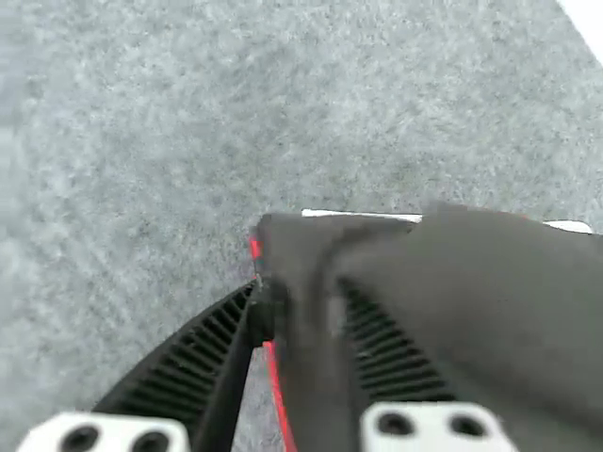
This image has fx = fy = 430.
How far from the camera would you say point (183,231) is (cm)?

21.8 cm

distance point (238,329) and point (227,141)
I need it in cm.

14.9 cm

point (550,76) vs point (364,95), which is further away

Point (550,76)

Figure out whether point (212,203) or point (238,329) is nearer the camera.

Point (238,329)

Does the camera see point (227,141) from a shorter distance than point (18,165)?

No

